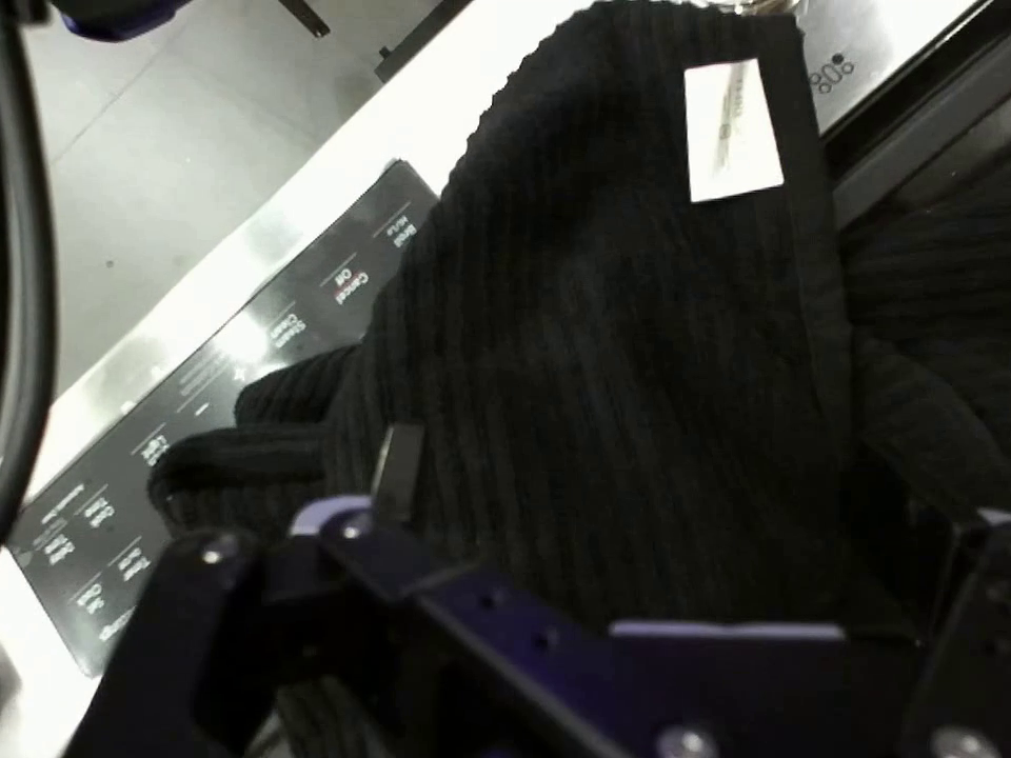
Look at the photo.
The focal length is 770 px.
The physical length of the white tag comes to roughly 40mm.
A straight line from the black ribbed cloth seen at (645, 377) to the white tag seen at (733, 145) would be 84mm long.
The width across the white tag works out to 25mm.
